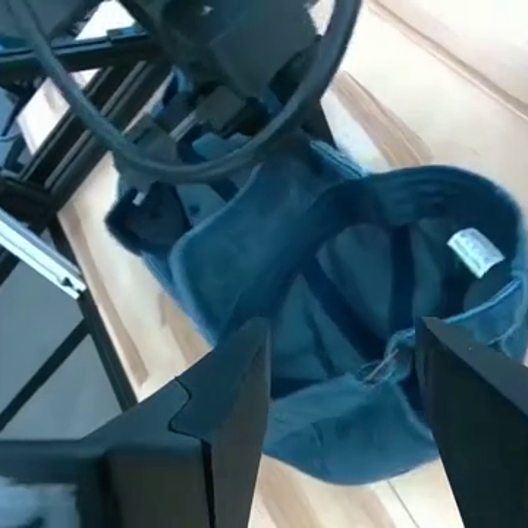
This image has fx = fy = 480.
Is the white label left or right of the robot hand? right
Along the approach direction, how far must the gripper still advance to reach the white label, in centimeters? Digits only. 15.3
